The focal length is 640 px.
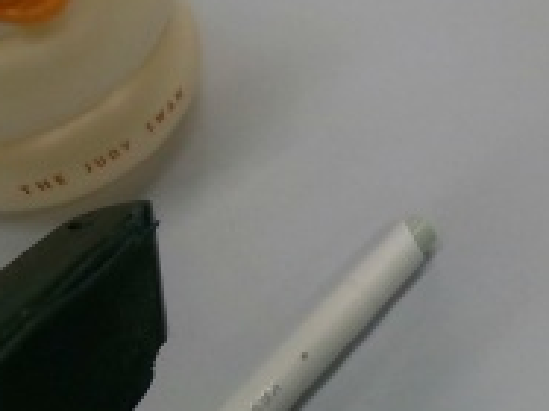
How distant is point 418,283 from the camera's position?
0.182m

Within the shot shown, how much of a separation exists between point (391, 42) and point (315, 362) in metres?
0.123

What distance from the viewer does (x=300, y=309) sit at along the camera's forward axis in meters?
0.183

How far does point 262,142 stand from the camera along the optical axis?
0.213 meters

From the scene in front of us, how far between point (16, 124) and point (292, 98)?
0.287ft

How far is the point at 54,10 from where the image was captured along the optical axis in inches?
5.66

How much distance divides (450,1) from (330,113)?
7.1 cm

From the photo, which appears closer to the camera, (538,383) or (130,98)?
(538,383)

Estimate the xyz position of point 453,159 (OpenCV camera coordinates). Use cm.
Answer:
(5.9, -1.5, 20.1)

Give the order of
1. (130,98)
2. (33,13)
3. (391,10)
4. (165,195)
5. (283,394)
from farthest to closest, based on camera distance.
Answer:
(391,10), (165,195), (130,98), (283,394), (33,13)

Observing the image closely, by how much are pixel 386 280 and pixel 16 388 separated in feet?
0.399

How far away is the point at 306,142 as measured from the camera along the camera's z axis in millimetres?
211

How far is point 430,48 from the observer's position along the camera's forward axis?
0.226 metres

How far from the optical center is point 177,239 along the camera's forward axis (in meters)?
0.200

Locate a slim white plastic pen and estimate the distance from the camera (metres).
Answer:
(283, 374), 0.164 metres

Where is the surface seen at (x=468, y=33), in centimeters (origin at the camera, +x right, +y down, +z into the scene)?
(7.2, -6.4, 22.7)

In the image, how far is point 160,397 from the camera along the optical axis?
0.580ft

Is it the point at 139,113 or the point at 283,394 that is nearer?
the point at 283,394
